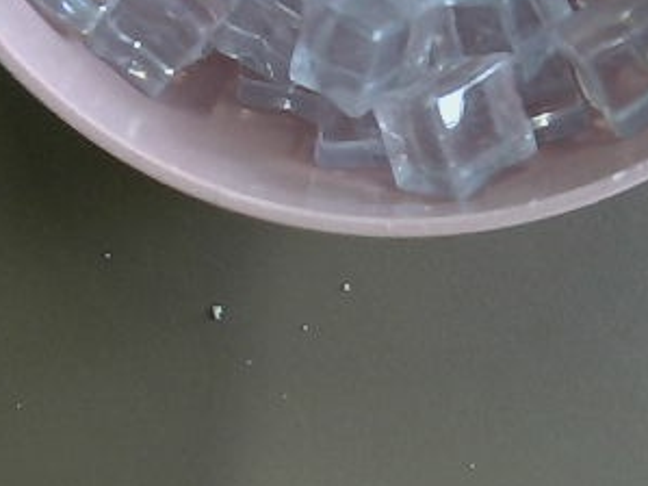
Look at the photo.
Please tell me whether point 445,426 or point 471,16 is farther from the camera.
point 445,426

I need to know: is point 46,70 nearer the camera than point 92,185 is? (Y/N)
Y

Compute the depth of point 605,33 in camera coordinates.
20.7 cm

Distance between point 605,33 and point 445,426 please
12.6 cm

